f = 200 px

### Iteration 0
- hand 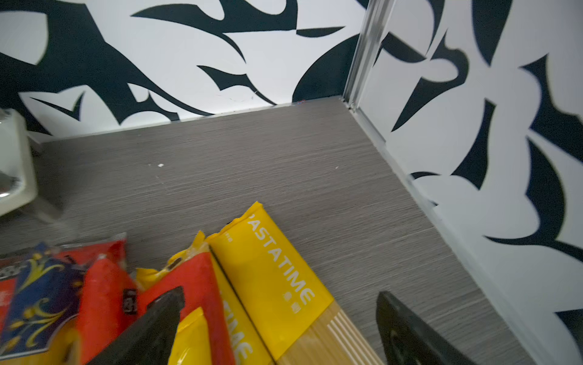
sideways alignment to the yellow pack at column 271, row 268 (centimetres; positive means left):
+1.3

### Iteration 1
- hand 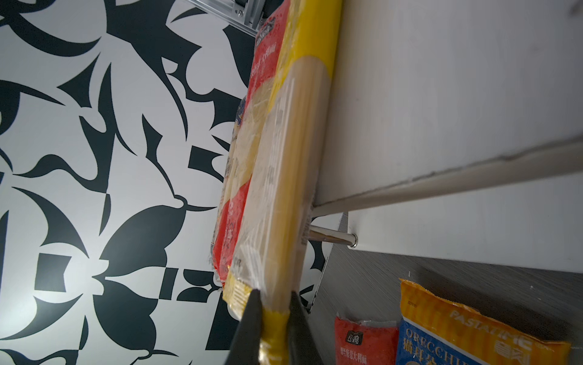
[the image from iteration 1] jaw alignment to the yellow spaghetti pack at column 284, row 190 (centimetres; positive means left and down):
[+0.0, -4.7]
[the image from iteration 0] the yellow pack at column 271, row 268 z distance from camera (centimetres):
23.5
